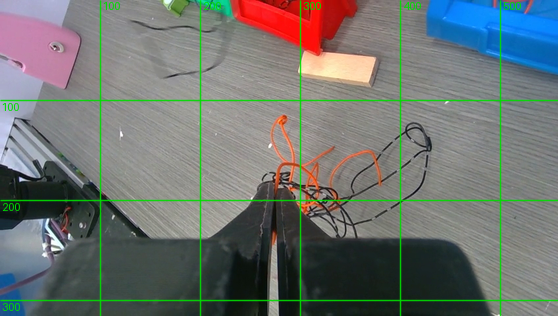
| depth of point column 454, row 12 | 19.1 cm |
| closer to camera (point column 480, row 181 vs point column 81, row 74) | point column 480, row 181 |
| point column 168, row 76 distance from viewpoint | 40.9 cm |
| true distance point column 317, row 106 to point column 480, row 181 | 15.6 cm |
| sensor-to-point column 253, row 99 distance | 33.3 cm |
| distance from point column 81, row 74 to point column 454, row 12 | 60.1 cm |
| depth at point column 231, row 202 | 33.3 cm |
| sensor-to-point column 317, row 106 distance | 29.3 cm |
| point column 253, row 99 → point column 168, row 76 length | 15.9 cm |
